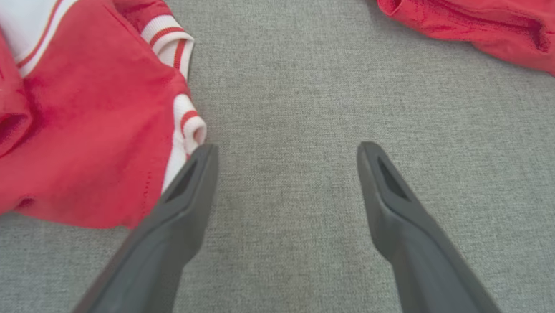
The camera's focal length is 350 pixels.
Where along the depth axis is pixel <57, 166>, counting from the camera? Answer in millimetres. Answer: Roughly 140mm
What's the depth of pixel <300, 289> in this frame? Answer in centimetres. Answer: Roughly 15.2cm
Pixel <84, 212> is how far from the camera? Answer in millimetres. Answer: Roughly 145mm
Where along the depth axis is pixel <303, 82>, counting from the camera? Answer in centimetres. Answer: Roughly 19.4cm
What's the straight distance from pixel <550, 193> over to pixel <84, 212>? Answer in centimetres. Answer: Roughly 21.9cm
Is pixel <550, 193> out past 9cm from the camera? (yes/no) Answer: Yes
